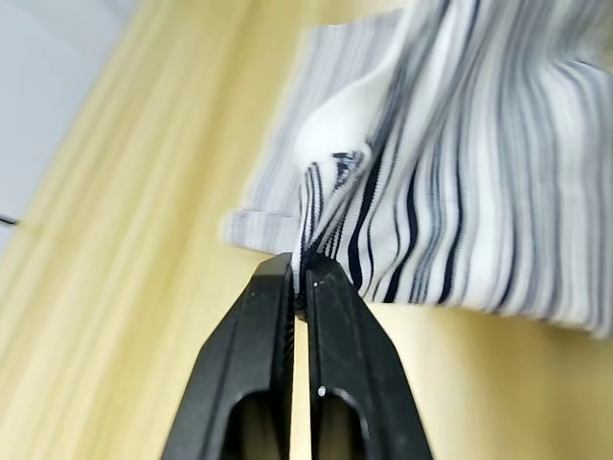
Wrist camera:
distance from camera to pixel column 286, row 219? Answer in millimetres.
266
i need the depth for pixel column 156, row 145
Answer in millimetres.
457
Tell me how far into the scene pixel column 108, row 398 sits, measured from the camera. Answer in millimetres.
293
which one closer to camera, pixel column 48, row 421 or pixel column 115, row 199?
pixel column 48, row 421
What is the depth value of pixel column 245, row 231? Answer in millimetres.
289
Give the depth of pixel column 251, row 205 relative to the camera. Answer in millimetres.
299
